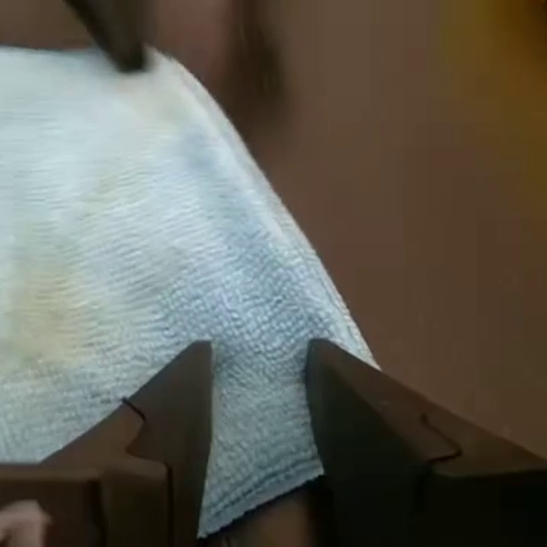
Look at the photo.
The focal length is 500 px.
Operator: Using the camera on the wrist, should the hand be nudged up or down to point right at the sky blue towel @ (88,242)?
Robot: up
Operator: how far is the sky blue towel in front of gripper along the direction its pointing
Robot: approximately 3.2 cm
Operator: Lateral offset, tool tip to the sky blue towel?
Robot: left: 4.3 cm
